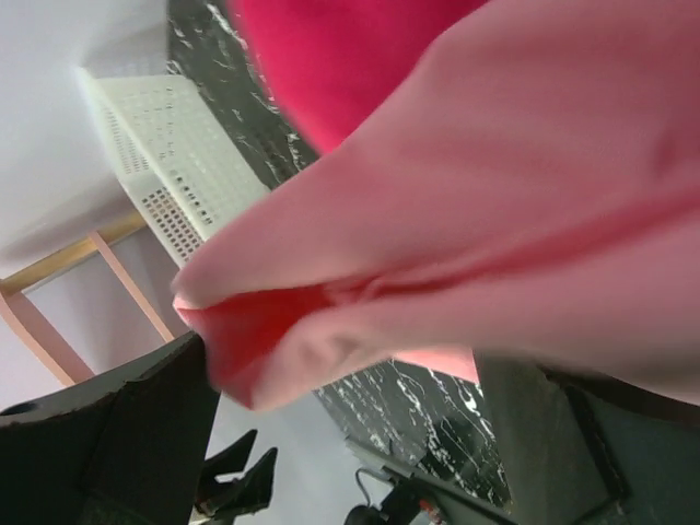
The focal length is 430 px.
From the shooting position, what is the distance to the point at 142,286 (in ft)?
2.836

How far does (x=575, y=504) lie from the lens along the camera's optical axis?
80 millimetres

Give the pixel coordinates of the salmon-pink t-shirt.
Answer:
(471, 220)

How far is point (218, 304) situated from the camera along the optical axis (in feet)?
0.396

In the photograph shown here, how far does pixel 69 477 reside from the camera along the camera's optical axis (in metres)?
0.065

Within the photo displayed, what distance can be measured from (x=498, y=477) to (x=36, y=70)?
2.148ft

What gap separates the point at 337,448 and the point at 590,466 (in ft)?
3.644

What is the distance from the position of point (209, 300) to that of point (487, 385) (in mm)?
87

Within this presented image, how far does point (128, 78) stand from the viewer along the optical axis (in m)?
0.457

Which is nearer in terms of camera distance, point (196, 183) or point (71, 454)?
point (71, 454)

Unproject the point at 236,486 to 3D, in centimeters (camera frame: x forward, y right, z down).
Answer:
(62.9, -17.4, 32.4)

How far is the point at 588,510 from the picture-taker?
0.076 meters

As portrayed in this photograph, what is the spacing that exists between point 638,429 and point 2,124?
1.976 ft

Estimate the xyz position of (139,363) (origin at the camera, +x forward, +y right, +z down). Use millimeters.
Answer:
(99, -50, 22)

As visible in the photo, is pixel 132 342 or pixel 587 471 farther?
pixel 132 342

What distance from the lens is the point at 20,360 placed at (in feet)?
2.829

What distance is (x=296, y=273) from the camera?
11.1 centimetres

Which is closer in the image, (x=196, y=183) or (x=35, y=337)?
(x=196, y=183)
